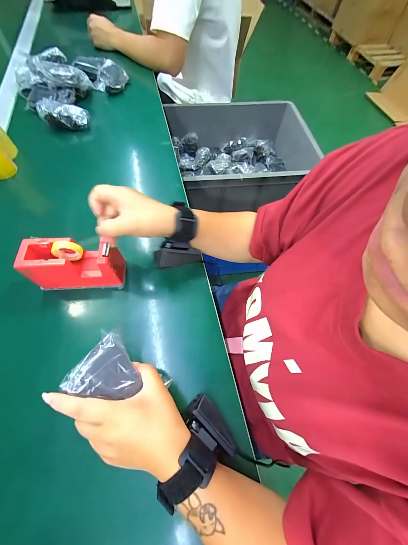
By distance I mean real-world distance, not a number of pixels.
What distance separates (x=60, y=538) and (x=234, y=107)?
3.869ft

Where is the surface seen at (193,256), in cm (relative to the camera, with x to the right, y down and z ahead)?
(-1.5, -2.4, 33.6)

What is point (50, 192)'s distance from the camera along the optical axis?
604 mm

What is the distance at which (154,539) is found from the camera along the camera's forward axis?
0.25 metres

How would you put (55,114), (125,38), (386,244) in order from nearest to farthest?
(386,244), (55,114), (125,38)

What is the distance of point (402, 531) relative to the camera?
5.33 inches

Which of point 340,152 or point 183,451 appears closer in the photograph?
point 183,451

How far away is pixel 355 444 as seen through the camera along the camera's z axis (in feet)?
0.55

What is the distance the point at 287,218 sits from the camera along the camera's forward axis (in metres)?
0.28

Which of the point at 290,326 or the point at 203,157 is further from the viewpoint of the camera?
the point at 203,157

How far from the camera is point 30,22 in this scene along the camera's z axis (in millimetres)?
879

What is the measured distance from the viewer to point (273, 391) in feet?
0.78

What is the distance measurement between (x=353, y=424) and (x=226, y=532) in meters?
0.15

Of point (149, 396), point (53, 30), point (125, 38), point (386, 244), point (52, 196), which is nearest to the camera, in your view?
point (386, 244)

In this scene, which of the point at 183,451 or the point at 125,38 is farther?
the point at 125,38

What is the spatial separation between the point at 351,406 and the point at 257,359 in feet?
0.41

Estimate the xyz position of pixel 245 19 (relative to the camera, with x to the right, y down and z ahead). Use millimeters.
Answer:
(189, -1136, 989)

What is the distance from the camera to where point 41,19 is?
2.962ft

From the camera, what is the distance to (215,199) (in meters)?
0.73

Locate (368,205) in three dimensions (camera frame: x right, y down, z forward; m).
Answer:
(0.146, -0.059, 0.196)

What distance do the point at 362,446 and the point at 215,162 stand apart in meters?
0.94

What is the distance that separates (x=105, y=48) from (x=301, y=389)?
1.15 meters
